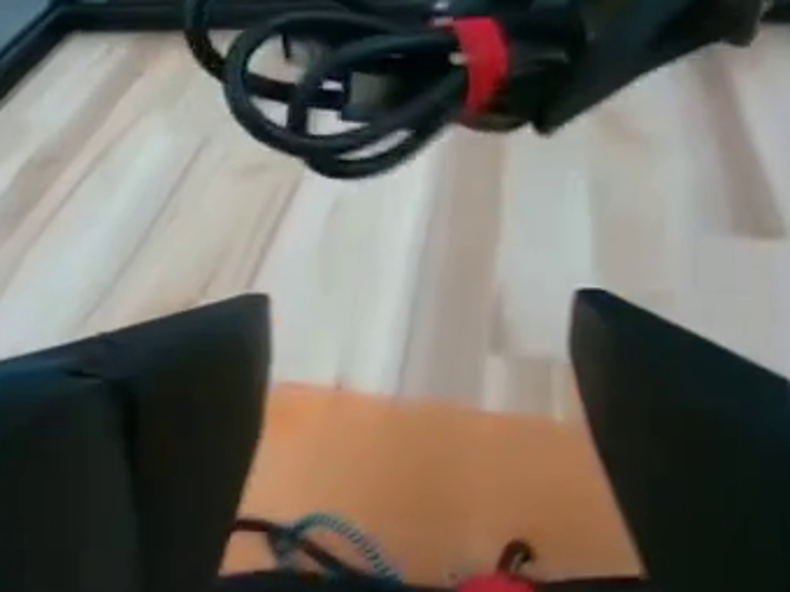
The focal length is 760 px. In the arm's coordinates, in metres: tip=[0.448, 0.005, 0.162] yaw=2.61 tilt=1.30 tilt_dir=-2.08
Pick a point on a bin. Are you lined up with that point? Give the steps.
Bin: at (389, 465)
Where the gripper would land if lowered vertically: below the image
Error right in the image ≈ -0.013 m
Error up in the image ≈ 0.089 m
Image right, in the arm's axes = (cos(yaw), sin(yaw)) = (cos(2.61), sin(2.61)) = (-0.862, 0.507)
Image up, in the arm's axes = (-sin(yaw), cos(yaw)) = (-0.507, -0.862)
Move = error right · image right + error up · image up = -0.013 · (-0.862, 0.507) + 0.089 · (-0.507, -0.862) = (-0.034, -0.083) m
New position = tip + move = (0.448, 0.005) + (-0.034, -0.083) = (0.414, -0.078) m
Length of the move = √((-0.034)² + (-0.083)²) = 0.090 m
Lined up (within 0.02 m)? 0.090 ≥ 0.02, so no
